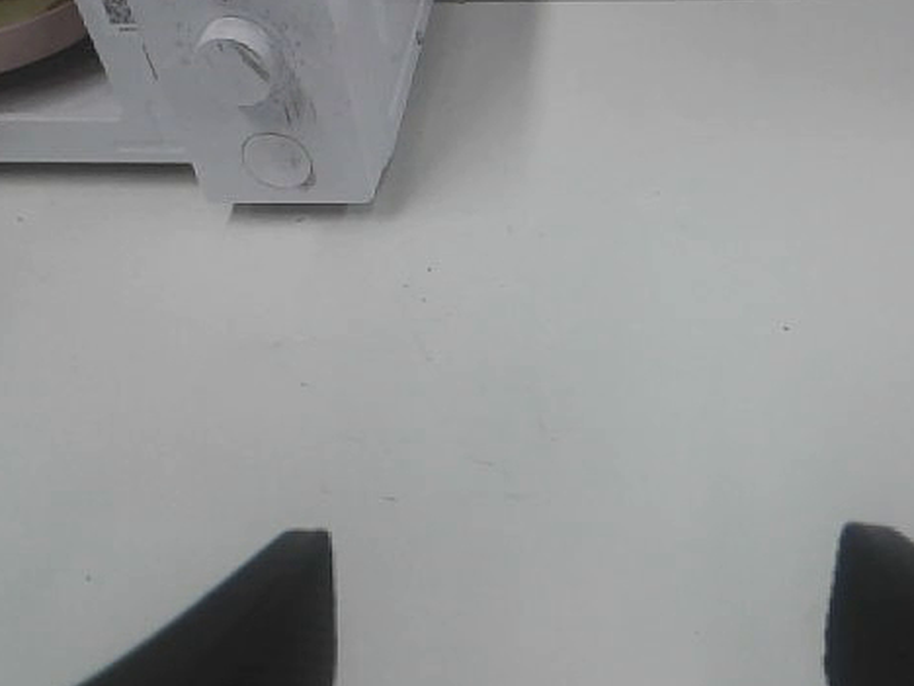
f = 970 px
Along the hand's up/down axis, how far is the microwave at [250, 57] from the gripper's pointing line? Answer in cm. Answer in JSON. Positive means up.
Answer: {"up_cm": 3.5}
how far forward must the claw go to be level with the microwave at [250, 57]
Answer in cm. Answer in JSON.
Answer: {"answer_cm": 36.8}
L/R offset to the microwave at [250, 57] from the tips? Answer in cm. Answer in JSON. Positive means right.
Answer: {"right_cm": -14.4}
